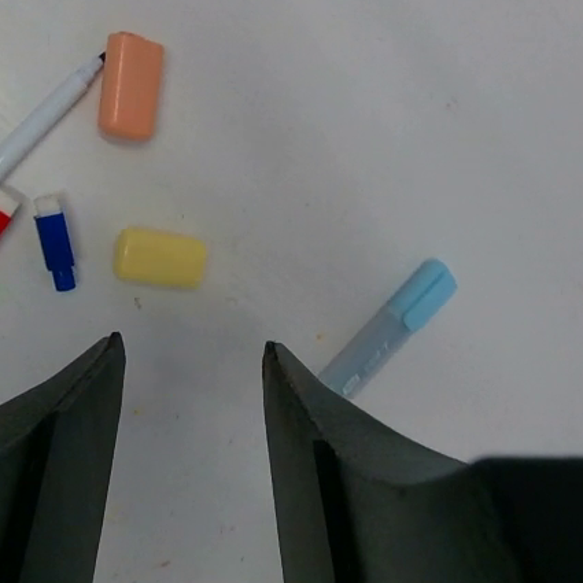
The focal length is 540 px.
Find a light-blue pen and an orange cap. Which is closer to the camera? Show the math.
Light-blue pen: pixel (391, 325), depth: about 30.5 cm
Orange cap: pixel (131, 85), depth: about 22.0 cm
Compare the depths: 22.0 < 30.5
Closer to the camera: orange cap
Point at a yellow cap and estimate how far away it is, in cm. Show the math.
Location: (159, 259)
Edges: (114, 250), (204, 266)
Size in the image = sqrt((204 - 114)^2 + (266 - 250)^2) = 91 px
Actual size: about 4.1 cm
Depth = focal length * actual size / size in the image = 540 * 4.1 / 91 = 24.3 cm
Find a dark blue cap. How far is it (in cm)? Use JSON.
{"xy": [54, 242], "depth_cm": 22.5}
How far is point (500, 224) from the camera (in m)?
0.337
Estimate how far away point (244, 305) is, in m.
0.279
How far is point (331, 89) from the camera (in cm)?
27.4
